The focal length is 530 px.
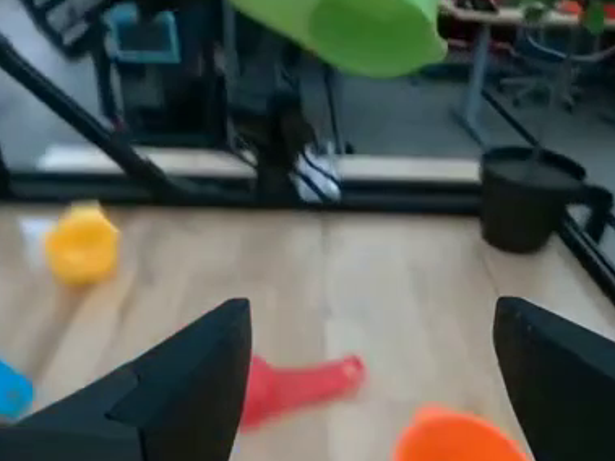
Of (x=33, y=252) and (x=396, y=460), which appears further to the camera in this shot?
(x=33, y=252)

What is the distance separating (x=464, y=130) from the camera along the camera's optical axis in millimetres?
3272

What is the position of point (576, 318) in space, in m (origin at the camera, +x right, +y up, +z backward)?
(0.268, -0.088, -0.515)

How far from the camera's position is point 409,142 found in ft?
10.024

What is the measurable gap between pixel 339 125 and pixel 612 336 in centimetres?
285.9

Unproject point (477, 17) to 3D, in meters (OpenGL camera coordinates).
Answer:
(0.965, 1.206, -2.943)

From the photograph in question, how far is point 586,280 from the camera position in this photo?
572mm

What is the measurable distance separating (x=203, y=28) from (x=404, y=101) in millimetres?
1692

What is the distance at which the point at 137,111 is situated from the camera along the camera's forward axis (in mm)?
2741

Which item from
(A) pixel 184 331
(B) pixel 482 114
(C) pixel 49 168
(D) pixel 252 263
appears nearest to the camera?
(A) pixel 184 331

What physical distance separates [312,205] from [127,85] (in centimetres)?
230.7

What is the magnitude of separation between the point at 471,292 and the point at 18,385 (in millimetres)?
418

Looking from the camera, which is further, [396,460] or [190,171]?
[190,171]

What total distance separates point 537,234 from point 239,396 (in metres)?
0.569

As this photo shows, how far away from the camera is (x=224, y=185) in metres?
0.701

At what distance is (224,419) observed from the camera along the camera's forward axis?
0.087 metres

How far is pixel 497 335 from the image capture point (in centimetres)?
10.5

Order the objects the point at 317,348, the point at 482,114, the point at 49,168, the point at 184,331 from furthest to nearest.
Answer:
the point at 482,114
the point at 49,168
the point at 317,348
the point at 184,331

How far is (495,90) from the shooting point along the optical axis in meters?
3.877

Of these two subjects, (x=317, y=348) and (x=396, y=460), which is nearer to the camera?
(x=396, y=460)

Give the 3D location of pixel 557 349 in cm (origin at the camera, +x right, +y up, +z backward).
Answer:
(3.9, -1.9, -8.1)

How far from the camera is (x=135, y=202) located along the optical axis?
675 millimetres

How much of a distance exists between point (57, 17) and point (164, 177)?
349mm
